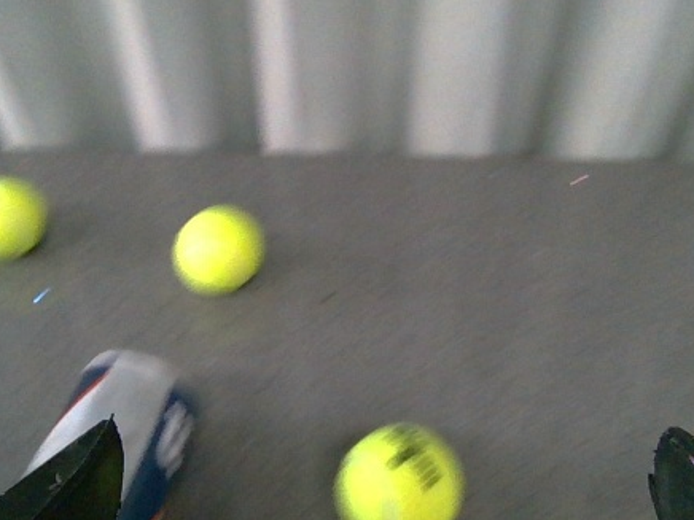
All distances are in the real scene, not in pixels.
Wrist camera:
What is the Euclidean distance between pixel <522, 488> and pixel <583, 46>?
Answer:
44.8 cm
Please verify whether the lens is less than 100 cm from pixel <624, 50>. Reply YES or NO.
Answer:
YES
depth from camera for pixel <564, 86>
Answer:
67.2 cm
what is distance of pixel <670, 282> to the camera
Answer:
53.9 cm
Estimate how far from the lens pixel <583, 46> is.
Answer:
64.0 cm
